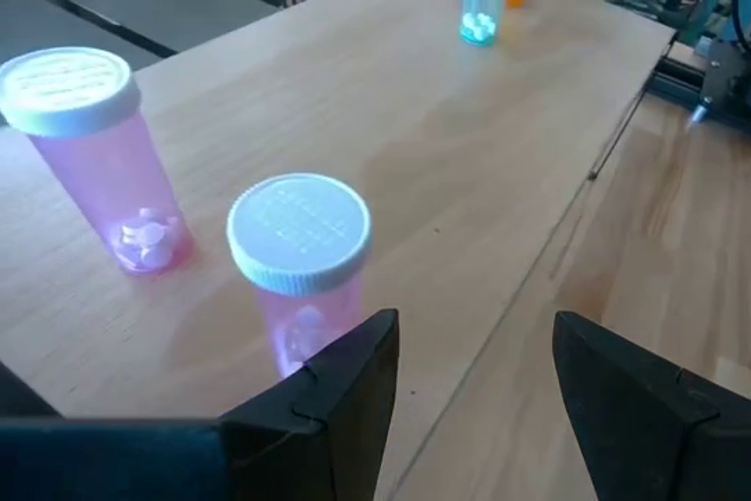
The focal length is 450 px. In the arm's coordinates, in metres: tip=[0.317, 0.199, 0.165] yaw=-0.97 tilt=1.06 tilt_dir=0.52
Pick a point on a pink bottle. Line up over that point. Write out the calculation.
Pink bottle: at (68, 95)
Spot straight below the gripper: (460, 391)
Offset right in the image ≈ -0.096 m
Offset up in the image ≈ 0.031 m
Image right, in the arm's axes = (cos(yaw), sin(yaw)) = (cos(-0.97), sin(-0.97)) = (0.565, -0.825)
Image up, in the arm's axes = (-sin(yaw), cos(yaw)) = (0.825, 0.565)
Move = offset right × image right + offset up × image up = -0.096 × (0.565, -0.825) + 0.031 × (0.825, 0.565) = (-0.029, 0.097) m
Target = tip + move = (0.317, 0.199) + (-0.029, 0.097) = (0.288, 0.296) m
Distance to move = √((-0.029)² + 0.097²) = 0.101 m
Lined up before moving (within 0.02 m)? 0.101 ≥ 0.02, so no
